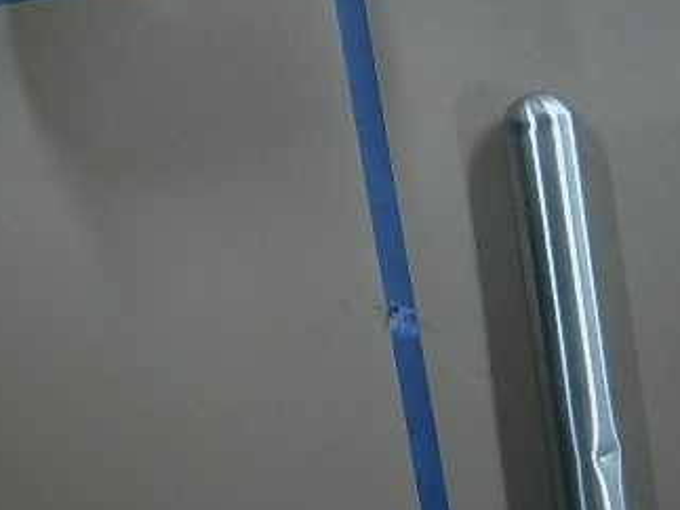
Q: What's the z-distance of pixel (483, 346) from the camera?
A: Maybe 13.6 inches.
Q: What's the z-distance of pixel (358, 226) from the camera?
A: Maybe 13.3 inches.
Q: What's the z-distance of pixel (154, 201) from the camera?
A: Maybe 13.2 inches.
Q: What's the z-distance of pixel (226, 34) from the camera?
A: Maybe 13.0 inches.
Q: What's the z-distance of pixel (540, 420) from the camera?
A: Maybe 13.7 inches.
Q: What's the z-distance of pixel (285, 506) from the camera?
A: Maybe 13.7 inches.
